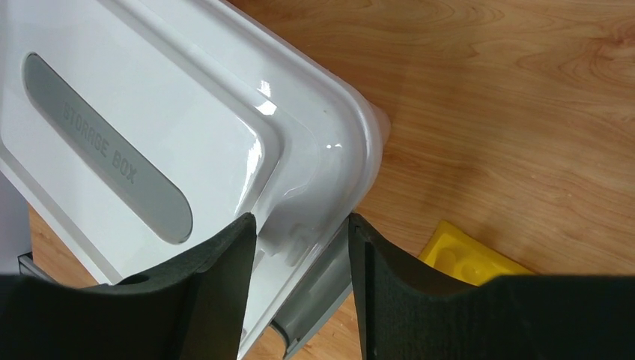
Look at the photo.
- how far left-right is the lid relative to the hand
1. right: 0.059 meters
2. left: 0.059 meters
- 2.
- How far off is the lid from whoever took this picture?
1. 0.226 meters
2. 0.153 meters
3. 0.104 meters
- 2.
